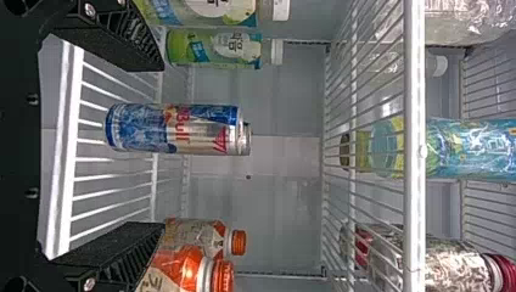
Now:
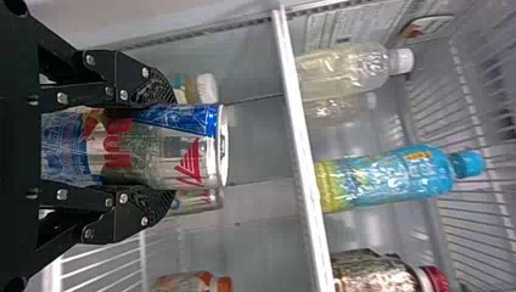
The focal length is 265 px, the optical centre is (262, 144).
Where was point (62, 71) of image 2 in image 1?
moved
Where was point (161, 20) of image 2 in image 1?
out of view
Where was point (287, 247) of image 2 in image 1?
[299, 209]
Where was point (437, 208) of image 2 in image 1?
[462, 196]
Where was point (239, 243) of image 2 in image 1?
[248, 197]
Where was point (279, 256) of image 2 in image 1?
[288, 217]
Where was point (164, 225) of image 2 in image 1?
[173, 165]
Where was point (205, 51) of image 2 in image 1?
out of view
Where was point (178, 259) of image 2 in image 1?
[179, 203]
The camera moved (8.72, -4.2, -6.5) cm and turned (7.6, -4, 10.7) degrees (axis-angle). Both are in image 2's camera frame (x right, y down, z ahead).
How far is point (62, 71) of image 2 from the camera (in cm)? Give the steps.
Match in image 1: it moved, so can't triangulate
Estimated depth: about 11.3 cm
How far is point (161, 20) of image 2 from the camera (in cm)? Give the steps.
Match in image 1: out of view, so can't triangulate
Estimated depth: about 31.7 cm
